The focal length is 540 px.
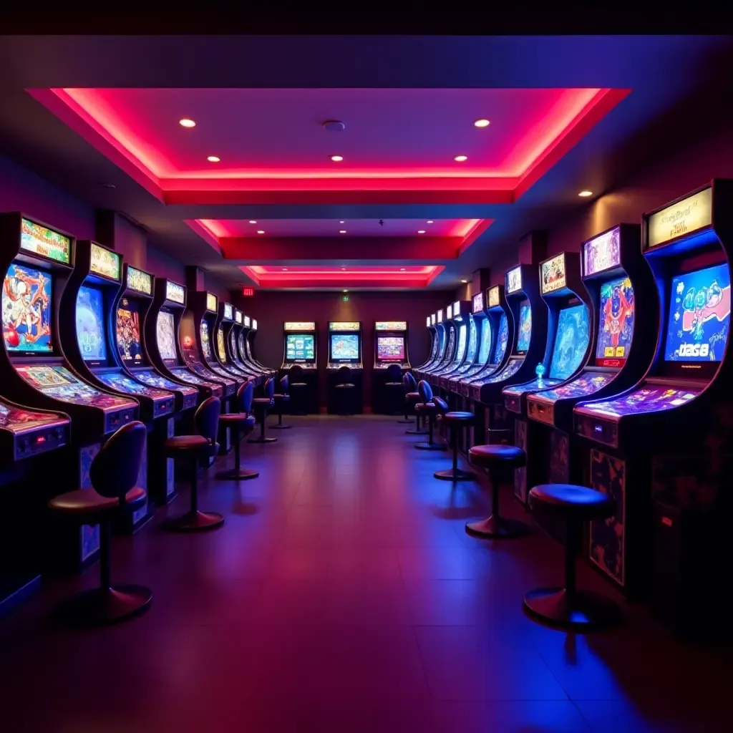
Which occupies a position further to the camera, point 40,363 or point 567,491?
point 40,363

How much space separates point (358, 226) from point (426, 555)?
5.18 meters

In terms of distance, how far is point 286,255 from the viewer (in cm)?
817

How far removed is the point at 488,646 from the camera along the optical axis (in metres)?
2.24

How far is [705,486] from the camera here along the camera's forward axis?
2529 mm

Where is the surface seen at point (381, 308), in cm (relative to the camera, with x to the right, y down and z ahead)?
(33, -131, 1231)

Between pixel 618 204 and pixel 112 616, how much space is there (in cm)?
455

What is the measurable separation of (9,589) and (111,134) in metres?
3.23

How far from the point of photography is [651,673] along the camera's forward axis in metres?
2.06

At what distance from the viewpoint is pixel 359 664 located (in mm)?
2109

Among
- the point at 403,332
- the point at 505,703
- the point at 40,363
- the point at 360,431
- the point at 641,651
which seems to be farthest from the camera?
the point at 403,332

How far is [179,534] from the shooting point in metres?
3.72

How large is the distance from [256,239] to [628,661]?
23.6 ft

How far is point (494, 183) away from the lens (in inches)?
206

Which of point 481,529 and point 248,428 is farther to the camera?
point 248,428

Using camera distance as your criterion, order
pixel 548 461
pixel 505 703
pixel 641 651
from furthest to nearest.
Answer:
pixel 548 461 > pixel 641 651 > pixel 505 703

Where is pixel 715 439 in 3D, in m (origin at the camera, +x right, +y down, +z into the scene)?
(1.59, 0.34, 2.47)

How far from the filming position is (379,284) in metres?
11.3

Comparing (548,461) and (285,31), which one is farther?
(548,461)

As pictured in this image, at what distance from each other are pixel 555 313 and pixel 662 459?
2456 millimetres

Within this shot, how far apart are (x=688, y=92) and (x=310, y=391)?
30.8 ft

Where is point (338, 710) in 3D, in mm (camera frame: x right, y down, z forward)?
(-95, 1161, 1827)

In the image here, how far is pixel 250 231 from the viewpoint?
7.73m
